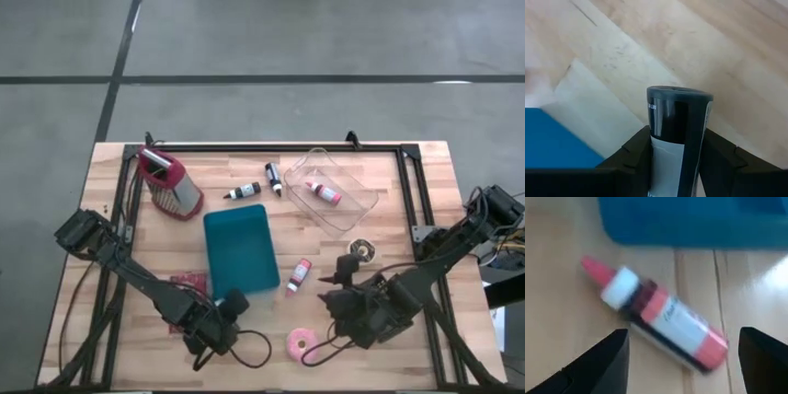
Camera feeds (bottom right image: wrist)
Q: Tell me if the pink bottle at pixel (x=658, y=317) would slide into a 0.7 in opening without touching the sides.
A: no
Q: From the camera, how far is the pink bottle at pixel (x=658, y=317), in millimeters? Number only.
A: 212
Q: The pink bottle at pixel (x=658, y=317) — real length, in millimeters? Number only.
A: 116
